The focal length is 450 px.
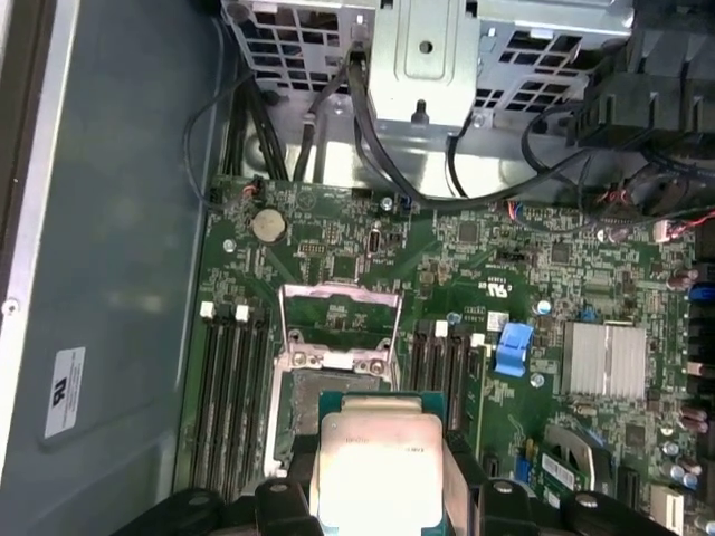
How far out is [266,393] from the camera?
26.5 cm

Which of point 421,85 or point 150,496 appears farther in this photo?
point 150,496

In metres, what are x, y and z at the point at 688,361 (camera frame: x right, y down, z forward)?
(0.202, 0.054, 0.266)

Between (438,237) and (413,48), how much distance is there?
0.112 m

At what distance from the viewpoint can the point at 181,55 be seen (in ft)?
0.730

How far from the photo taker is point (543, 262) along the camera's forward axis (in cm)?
27.3

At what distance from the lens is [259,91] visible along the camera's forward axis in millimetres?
291

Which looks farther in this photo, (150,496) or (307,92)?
(307,92)

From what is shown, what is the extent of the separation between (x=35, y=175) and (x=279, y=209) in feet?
0.519

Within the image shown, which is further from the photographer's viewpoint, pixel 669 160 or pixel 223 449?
pixel 223 449

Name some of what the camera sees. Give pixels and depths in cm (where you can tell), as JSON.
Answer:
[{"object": "silver heat sink", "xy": [603, 360], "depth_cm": 25.7}, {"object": "cpu cover", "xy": [339, 293]}, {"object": "blue connector", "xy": [512, 346], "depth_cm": 26.4}]

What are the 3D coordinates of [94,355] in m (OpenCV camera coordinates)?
(-0.103, 0.033, 0.173)

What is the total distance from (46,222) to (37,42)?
0.052 m

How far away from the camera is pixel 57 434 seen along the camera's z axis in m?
0.156

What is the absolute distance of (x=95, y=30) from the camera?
142 millimetres

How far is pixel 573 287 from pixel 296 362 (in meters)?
0.175

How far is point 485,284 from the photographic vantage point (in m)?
0.272

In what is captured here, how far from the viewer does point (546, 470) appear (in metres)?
0.230
